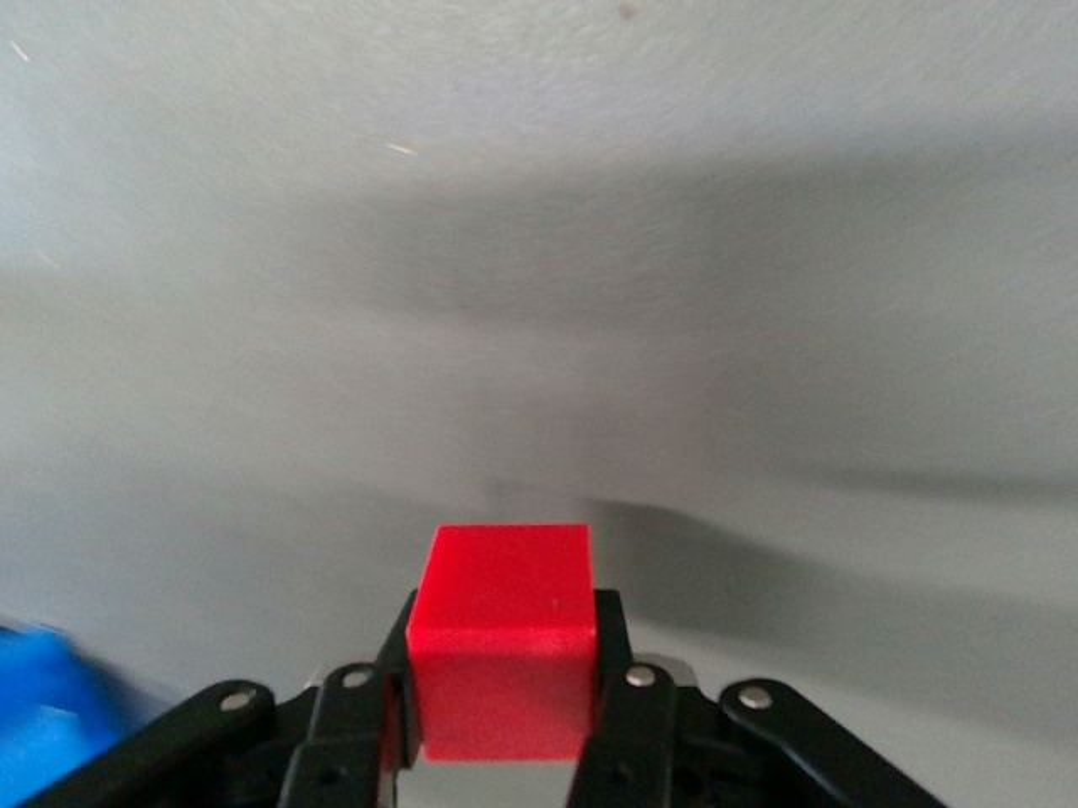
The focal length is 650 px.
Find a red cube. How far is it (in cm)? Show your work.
Position in the image: (502, 613)
Edge pixels: (501, 526), (501, 760)
Apparent size = 760 - 526 = 234 px
True size ≈ 4.7 cm
Distance from the camera = focal length × true size / apparent size = 650 × 4.7 / 234 = 13.1 cm
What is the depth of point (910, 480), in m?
0.138
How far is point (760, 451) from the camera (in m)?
0.149
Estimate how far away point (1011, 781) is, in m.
0.157
